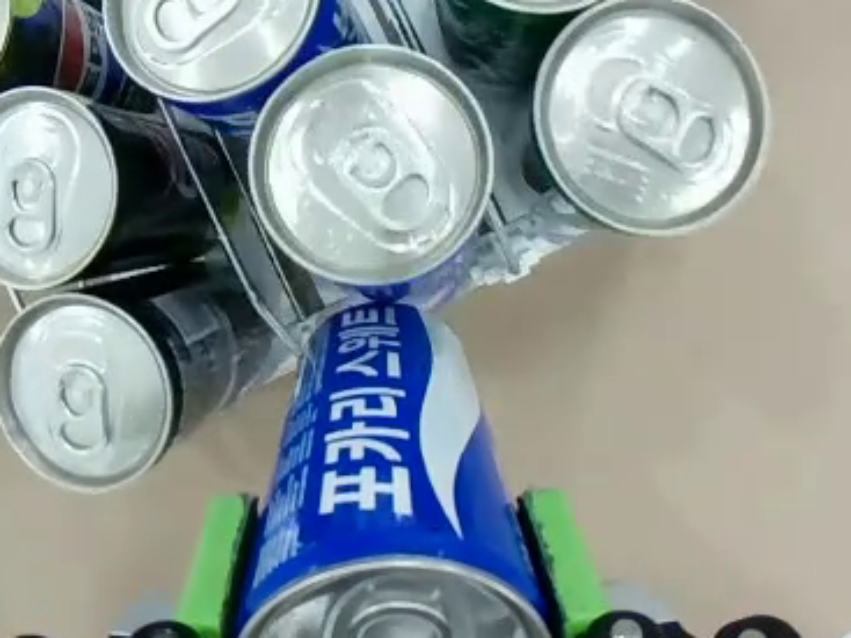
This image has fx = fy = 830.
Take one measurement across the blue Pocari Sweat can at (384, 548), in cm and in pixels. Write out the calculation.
Actual size ≈ 4.1 cm
Edge pixels: (256, 548), (525, 548)
Size in pixels = 525 - 256 = 269 px
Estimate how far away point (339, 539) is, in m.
0.114
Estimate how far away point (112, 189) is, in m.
0.199
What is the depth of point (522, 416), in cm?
32.2
